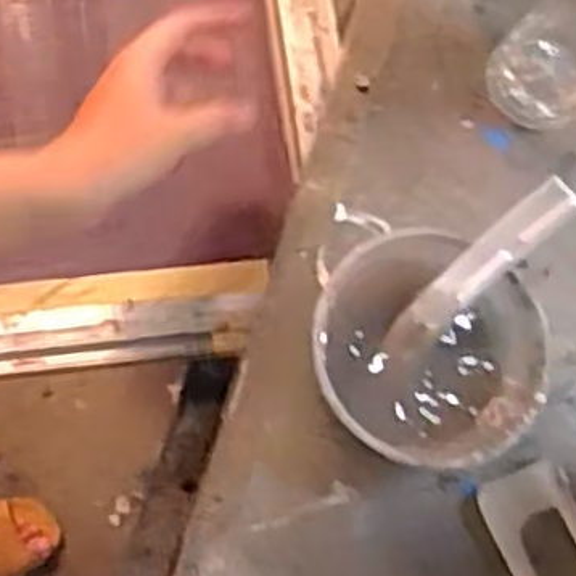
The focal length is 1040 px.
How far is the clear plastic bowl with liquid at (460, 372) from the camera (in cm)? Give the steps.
Edges: (428, 229), (429, 474)
Real span ≈ 12.8 cm
Span in pixels = sqrt((429 - 428)^2 + (474 - 229)^2) = 245 px
Distance from the camera = focal length * real span / span in pixels = 1040 * 12.8 / 245 = 54.3 cm
